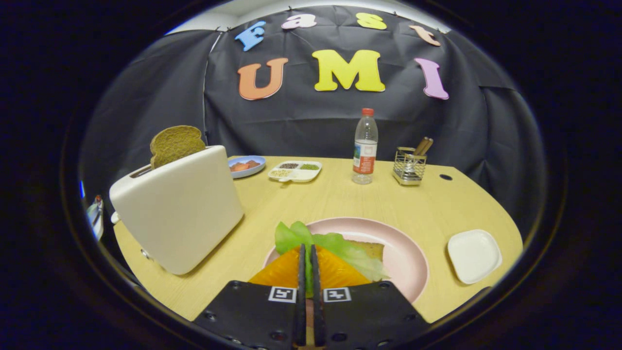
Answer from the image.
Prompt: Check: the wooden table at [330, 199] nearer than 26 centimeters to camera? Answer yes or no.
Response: No

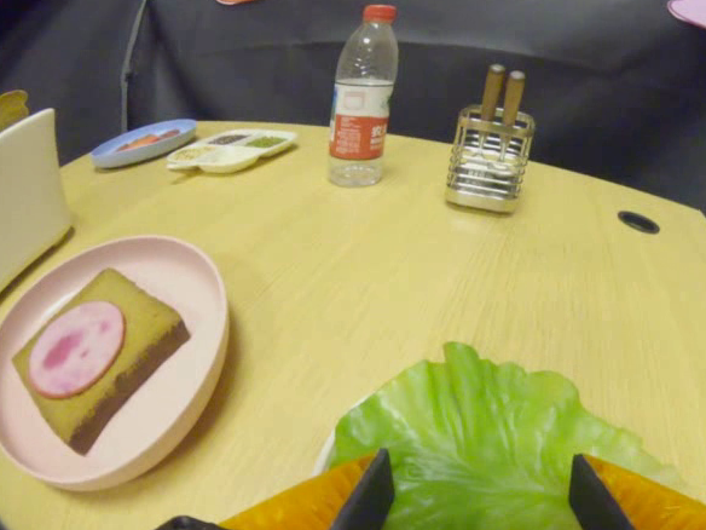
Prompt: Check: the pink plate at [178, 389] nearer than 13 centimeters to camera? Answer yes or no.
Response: No

